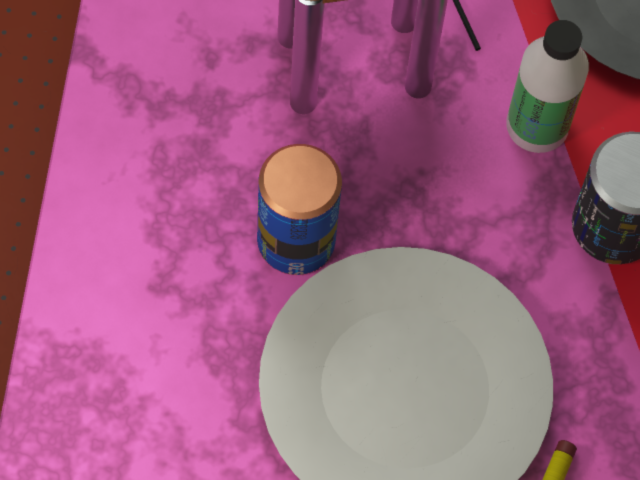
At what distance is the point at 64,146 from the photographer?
1.797 m

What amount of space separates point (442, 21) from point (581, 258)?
23.6cm

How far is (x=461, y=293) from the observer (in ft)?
5.721

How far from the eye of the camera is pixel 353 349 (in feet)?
5.670

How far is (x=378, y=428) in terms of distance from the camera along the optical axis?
170.2 cm

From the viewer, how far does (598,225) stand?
1716 millimetres

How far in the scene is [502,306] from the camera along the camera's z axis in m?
1.738

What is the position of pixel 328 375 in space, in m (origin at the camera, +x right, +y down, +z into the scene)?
(0.007, 0.111, 1.718)

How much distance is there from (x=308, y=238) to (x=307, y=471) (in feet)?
0.610

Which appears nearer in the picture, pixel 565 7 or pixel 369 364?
pixel 369 364

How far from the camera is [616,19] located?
1862 millimetres

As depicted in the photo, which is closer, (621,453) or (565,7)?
(621,453)

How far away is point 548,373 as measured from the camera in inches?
67.44

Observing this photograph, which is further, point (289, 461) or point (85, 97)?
point (85, 97)

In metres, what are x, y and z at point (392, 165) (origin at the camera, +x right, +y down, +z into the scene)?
(0.062, -0.064, 1.802)

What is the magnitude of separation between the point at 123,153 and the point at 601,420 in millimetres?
462

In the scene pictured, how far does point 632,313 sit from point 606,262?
0.159 feet
